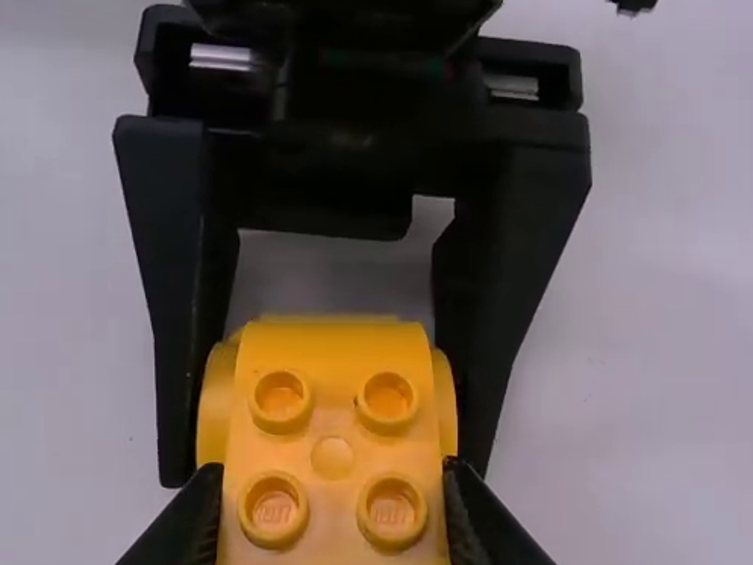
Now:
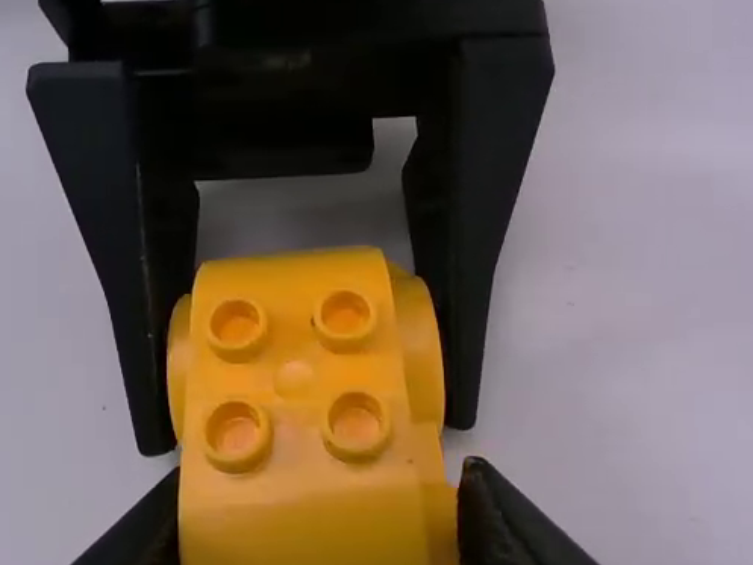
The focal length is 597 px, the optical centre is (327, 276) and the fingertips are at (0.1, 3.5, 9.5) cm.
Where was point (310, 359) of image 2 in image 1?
[350, 438]
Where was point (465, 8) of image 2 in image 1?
[518, 118]
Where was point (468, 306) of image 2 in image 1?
[491, 389]
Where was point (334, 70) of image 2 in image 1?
[390, 152]
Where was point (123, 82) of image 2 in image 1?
[201, 140]
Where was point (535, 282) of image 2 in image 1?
[550, 367]
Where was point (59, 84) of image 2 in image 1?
[145, 136]
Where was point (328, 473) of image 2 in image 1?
[361, 557]
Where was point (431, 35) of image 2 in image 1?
[485, 138]
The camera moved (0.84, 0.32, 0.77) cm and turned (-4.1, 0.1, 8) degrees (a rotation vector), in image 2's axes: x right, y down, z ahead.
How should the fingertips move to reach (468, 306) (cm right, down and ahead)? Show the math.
In image 1: (491, 389)
Lens distortion: small
With the camera's turn undone = (491, 389) rotated by (4.1, -0.1, -8) degrees = (499, 322)
Disparity in x = 499 - 468 = 31 px
Pixels from centre = 499 - 327 = 172 px
Depth = (focal length * move right - pixels from centre * move ahead) / disparity = (597 * 0.84 - 172 * 0.77) / 31 = (501.48 - 132.44) / 31 = 369.04 / 31 = 11.9 cm
Right of the camera = (x - centre x) * depth / focal length = (468 - 327) * 11.9 / 597 = 2.8 cm
Down from the camera = (y - centre y) * depth / focal length = (306 - 276) * 11.9 / 597 = 0.6 cm
From the fingertips = (right, down, depth) - fingertips = (2.8, 0.6, 11.9) - (0.1, 3.5, 9.5) = (2.7, -2.9, 2.4) cm
Would the fingertips close on that exact spot? no
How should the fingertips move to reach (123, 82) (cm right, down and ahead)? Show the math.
In image 1: (201, 140)
Lens distortion: small
With the camera's turn undone = (201, 140) rotated by (4.1, -0.1, -8) degrees = (177, 114)
Disparity in x = 177 - 123 = 54 px
Pixels from centre = 177 - 327 = -150 px
Depth = (focal length * move right - pixels from centre * move ahead) / disparity = (597 * 0.84 - (-150) * 0.77) / 54 = (501.48 - (-115.5)) / 54 = 616.98 / 54 = 11.4 cm
Right of the camera = (x - centre x) * depth / focal length = (123 - 327) * 11.4 / 597 = -3.9 cm
Down from the camera = (y - centre y) * depth / focal length = (82 - 276) * 11.4 / 597 = -3.7 cm
From the fingertips = (right, down, depth) - fingertips = (-3.9, -3.7, 11.4) - (0.1, 3.5, 9.5) = (-4.0, -7.2, 1.9) cm
Would the fingertips close on that exact spot? no
